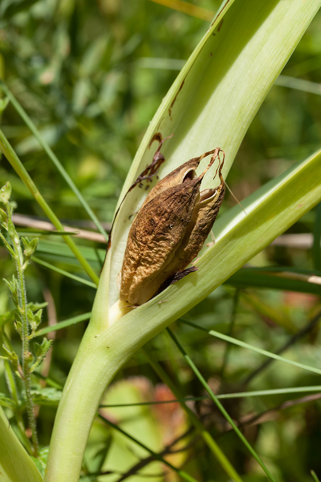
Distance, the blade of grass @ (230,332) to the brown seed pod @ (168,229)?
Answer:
Just about 7.8 cm.
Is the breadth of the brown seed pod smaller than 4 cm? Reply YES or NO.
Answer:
YES.
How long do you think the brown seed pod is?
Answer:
4.9 cm or so.
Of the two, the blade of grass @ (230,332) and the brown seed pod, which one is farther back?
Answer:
The blade of grass is further.
